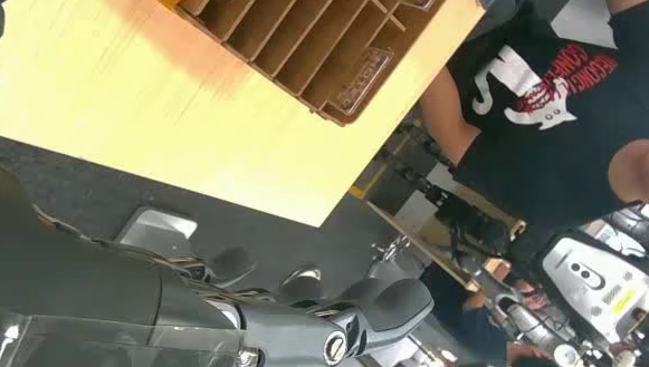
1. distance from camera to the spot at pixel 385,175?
2710 mm
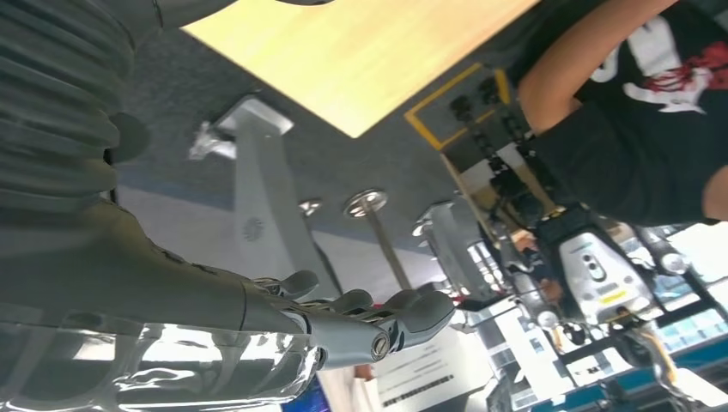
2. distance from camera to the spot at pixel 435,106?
2087 mm
